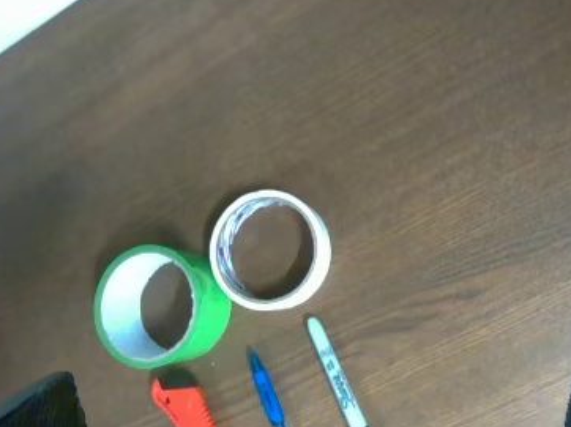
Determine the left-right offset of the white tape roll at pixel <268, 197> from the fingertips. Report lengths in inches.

About 1.9 inches to the left.

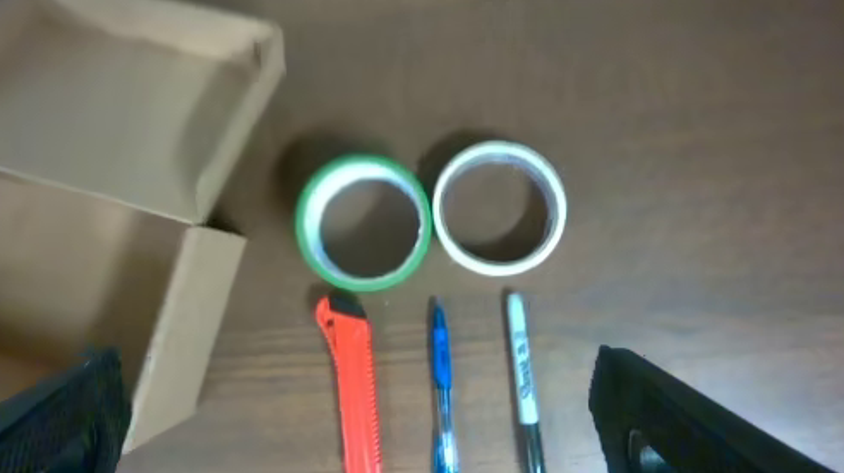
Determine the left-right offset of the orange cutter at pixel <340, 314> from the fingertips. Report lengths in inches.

About 0.7 inches to the left.

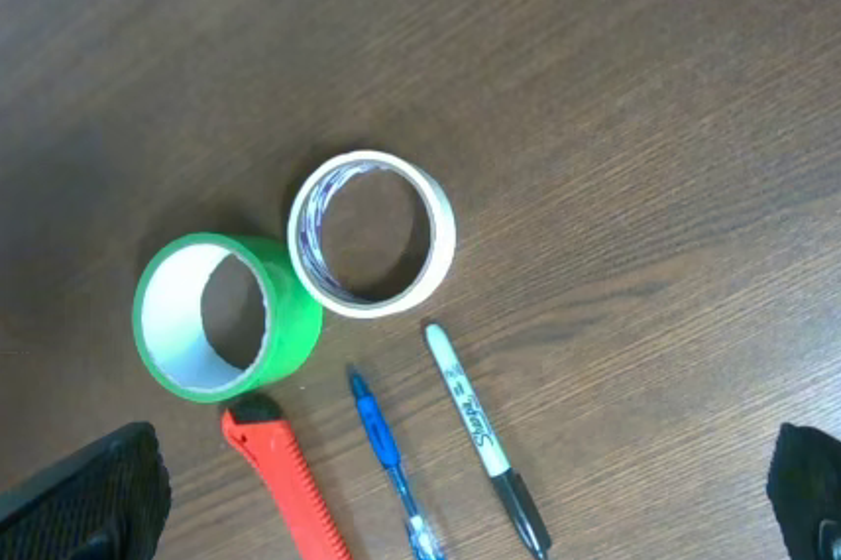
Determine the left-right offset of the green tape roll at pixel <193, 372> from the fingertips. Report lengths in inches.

About 6.2 inches to the left.

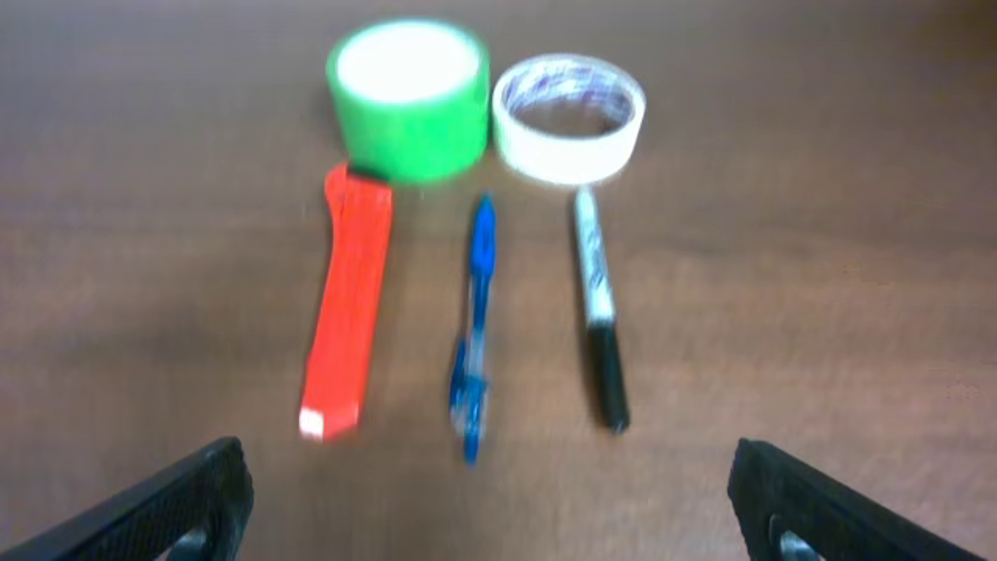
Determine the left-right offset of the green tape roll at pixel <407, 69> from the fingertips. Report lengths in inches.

About 2.2 inches to the left.

